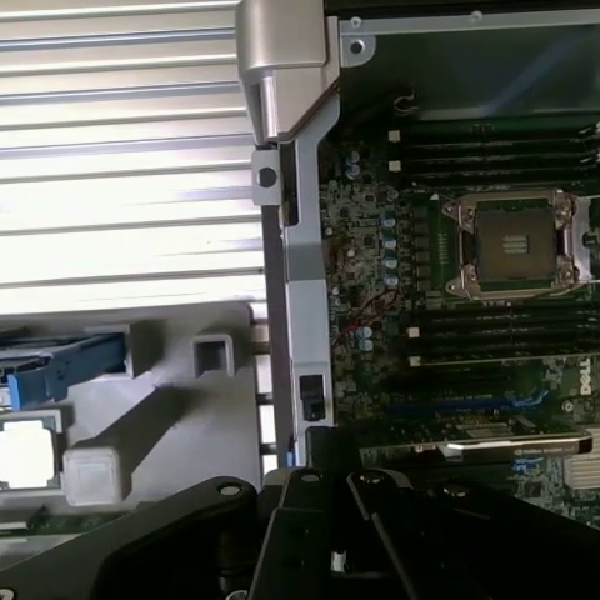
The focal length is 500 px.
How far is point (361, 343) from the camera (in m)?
0.352
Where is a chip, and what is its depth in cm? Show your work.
Pixel: (516, 246)
Endpoints: (477, 246), (555, 244)
Size in the image = √((555 − 477)² + (246 − 244)²) = 78 px
Real size ≈ 5.7 cm
Depth = focal length × real size ÷ size in the image = 500 × 5.7 ÷ 78 = 36.5 cm
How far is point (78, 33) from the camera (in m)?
0.366
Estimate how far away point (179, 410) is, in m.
0.376
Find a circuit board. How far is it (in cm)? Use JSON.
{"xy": [470, 338], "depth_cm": 35.4}
